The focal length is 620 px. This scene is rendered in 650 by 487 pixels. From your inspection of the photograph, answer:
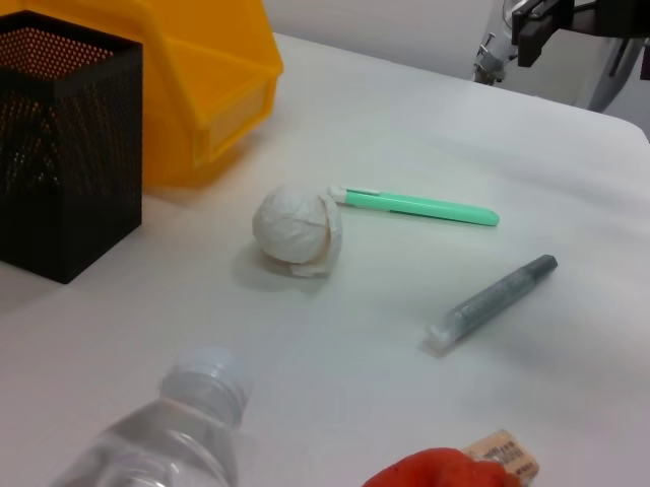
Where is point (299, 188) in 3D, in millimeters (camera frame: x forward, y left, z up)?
(360, 11, 34)

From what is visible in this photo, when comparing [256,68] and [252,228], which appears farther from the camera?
[256,68]

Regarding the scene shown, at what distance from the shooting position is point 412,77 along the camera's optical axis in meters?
0.722

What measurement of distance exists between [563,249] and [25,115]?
1.165 ft

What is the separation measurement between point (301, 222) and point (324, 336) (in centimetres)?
6.6

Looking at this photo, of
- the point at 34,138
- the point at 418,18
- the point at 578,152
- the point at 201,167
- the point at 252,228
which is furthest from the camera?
the point at 418,18

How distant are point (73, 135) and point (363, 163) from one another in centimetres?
26.8

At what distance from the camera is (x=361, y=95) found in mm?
642

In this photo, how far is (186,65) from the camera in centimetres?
48.5

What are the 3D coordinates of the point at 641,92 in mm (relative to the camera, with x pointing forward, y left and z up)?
(1859, -961, 458)

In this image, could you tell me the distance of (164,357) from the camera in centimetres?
29.1

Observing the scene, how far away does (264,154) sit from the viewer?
490 millimetres

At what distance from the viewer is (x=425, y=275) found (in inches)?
15.26

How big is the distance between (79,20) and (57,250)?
14.3 centimetres

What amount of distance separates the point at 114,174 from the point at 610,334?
0.299 meters

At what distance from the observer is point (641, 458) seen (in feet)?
0.962

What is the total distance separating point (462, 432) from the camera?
28.7cm

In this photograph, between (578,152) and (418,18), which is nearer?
(578,152)

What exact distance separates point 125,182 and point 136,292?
6.3 cm

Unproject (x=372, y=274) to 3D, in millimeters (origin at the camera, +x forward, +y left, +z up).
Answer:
(378, -33, -17)

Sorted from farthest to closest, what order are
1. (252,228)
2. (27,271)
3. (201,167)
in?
(201,167) > (252,228) > (27,271)

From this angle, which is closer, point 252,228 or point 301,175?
point 252,228

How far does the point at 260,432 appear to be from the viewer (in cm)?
26.6
